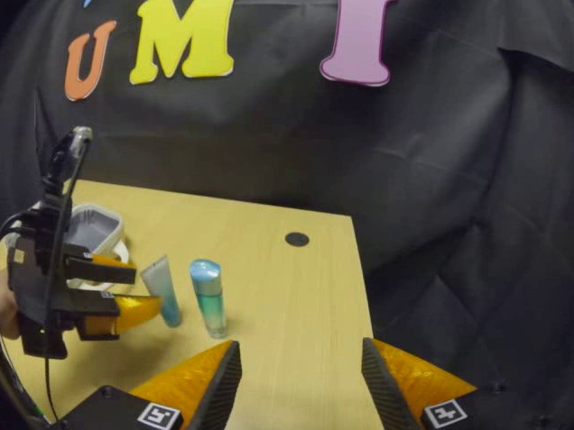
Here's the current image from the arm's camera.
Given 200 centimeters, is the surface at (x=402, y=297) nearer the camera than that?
Yep.
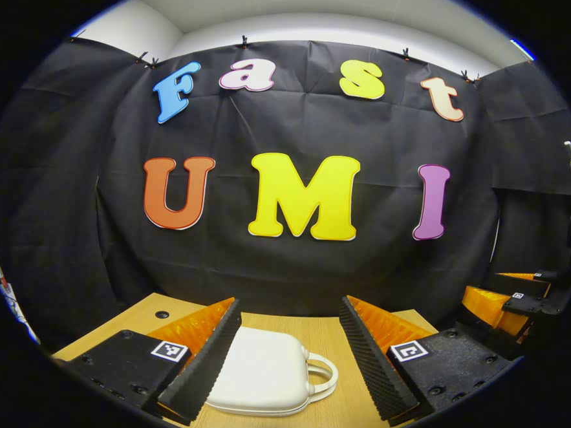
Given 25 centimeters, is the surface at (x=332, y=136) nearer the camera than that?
Nope.
